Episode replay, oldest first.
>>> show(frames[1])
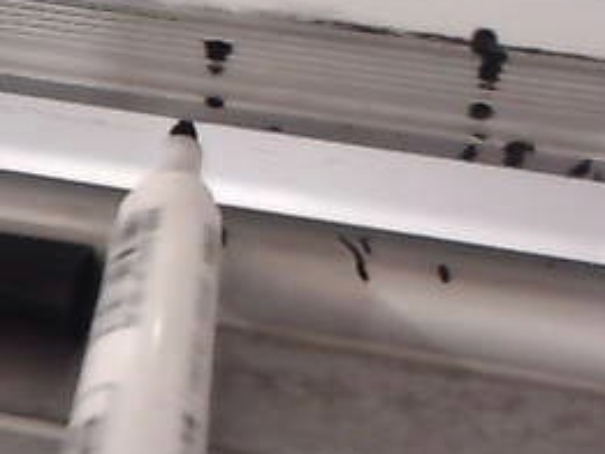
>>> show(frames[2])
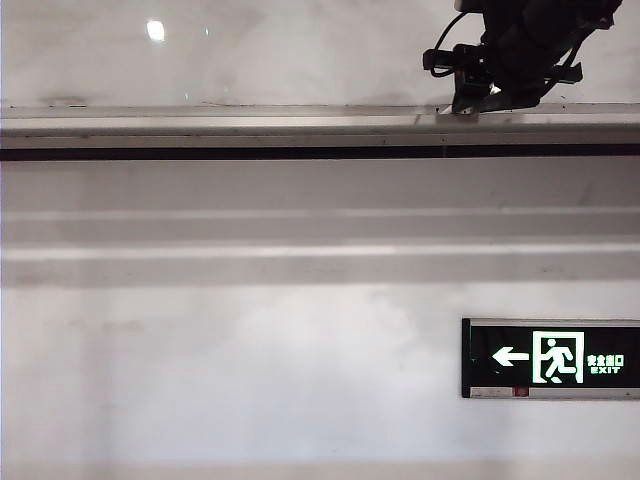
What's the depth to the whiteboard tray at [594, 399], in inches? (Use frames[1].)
5.6
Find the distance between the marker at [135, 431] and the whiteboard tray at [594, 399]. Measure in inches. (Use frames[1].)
2.8
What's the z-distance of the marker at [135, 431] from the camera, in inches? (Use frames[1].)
3.8
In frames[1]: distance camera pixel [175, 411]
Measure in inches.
3.9
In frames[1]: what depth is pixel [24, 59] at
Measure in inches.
6.1
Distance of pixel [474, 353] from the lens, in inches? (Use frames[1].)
5.8
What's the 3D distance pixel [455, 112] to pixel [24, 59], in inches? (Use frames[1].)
2.5
